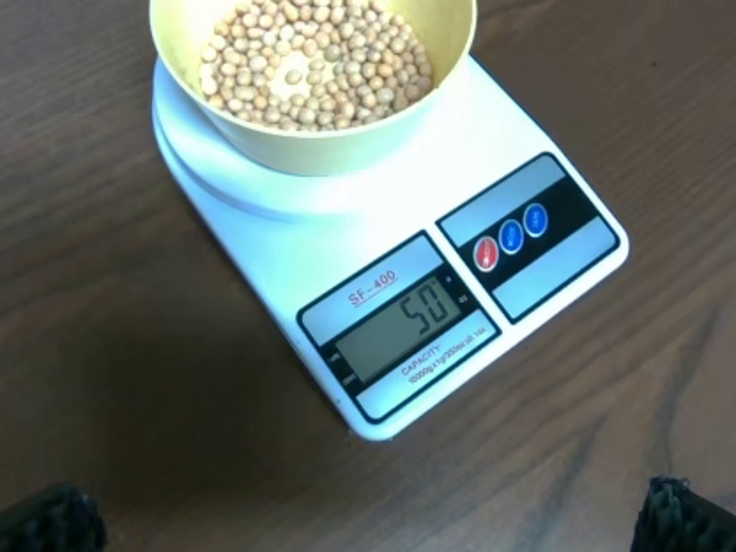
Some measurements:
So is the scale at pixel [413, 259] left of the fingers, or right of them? Right.
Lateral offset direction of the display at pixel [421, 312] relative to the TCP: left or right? Right.
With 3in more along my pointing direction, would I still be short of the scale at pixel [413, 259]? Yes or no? Yes.
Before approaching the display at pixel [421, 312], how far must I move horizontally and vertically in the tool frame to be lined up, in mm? Right by 21mm, down by 31mm.
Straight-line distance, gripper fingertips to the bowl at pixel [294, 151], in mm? 155mm.
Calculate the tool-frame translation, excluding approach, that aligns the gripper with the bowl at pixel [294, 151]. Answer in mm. Left by 28mm, up by 34mm.
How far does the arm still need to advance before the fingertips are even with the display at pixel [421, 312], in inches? 5.7in.
